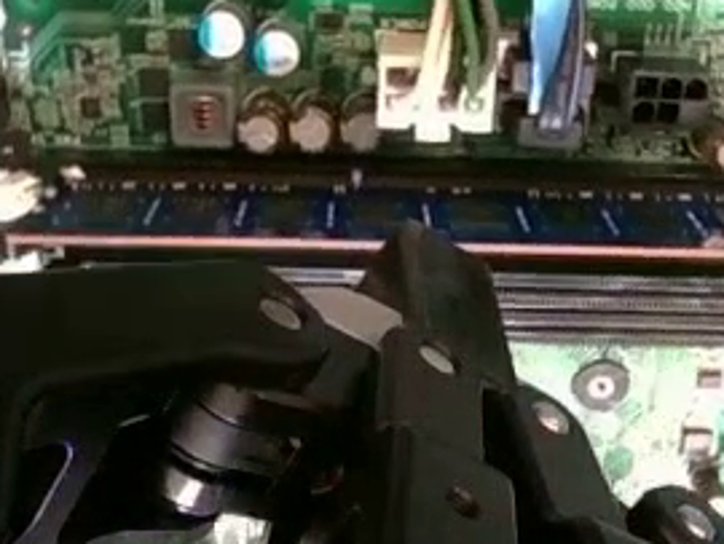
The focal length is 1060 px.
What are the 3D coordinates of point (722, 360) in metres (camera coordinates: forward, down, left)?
(0.218, 0.018, -0.075)

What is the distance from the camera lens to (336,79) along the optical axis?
7.63 inches

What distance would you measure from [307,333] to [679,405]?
0.134m

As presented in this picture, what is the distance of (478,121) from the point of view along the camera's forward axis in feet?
0.571

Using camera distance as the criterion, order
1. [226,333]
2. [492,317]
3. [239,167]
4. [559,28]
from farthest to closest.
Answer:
[239,167]
[559,28]
[492,317]
[226,333]

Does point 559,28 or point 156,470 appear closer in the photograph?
point 156,470

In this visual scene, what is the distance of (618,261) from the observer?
0.668 ft

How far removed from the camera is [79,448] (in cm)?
9.4

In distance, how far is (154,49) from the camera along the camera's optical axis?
0.632ft

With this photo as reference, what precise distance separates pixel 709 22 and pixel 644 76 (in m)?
0.018

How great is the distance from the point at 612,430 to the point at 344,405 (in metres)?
0.130

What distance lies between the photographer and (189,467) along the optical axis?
0.106 metres

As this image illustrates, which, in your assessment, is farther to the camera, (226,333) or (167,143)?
(167,143)

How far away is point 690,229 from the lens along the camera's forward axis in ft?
0.585

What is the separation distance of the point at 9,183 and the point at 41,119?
0.058 ft

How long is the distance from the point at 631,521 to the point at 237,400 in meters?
0.046

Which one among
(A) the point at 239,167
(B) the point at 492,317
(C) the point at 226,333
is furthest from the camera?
(A) the point at 239,167

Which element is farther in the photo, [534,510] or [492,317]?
[492,317]

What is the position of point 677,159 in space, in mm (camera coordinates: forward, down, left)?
(200, -21, -59)

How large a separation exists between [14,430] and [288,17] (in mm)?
125

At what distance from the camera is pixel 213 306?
107 mm

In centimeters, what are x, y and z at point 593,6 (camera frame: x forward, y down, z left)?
(18.8, -4.7, -4.1)

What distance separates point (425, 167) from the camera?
193 mm
